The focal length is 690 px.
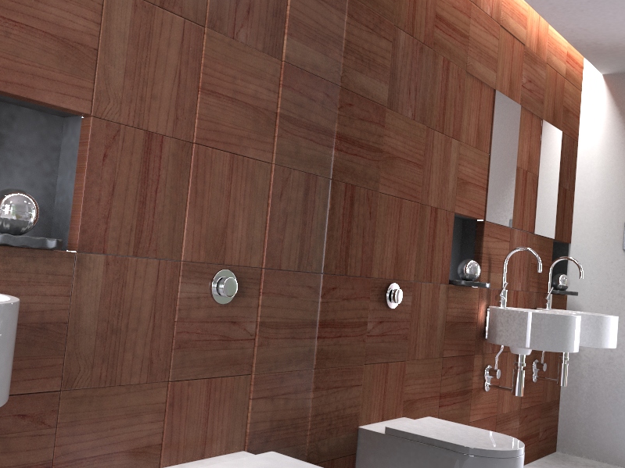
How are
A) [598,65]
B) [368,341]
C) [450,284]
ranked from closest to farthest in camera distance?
[598,65] < [450,284] < [368,341]

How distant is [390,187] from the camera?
2.18 metres

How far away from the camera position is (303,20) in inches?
85.7

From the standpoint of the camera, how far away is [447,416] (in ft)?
6.52

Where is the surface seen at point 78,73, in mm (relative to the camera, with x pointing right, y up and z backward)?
(-534, 368, -1578)

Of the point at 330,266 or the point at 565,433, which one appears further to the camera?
the point at 330,266

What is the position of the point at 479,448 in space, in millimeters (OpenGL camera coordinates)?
(460, -591, -1921)

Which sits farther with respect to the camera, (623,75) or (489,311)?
(489,311)

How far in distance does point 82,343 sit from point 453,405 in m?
1.03

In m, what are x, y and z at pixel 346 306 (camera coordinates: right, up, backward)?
(0.11, -0.23, -2.24)

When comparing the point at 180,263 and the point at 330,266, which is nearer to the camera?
the point at 180,263

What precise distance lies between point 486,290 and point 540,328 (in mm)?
182

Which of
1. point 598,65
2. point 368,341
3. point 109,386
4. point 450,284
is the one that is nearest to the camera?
point 109,386

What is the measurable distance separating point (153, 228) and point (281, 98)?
2.02 ft

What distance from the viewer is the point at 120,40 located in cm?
166

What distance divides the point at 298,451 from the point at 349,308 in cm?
49

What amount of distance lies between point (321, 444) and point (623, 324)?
40.0 inches

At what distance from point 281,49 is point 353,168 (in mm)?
446

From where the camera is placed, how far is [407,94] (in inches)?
85.6

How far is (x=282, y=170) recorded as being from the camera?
2.13m

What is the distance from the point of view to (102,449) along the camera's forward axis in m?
1.67

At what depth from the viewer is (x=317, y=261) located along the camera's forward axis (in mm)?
2285

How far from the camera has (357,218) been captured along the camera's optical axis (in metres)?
2.25
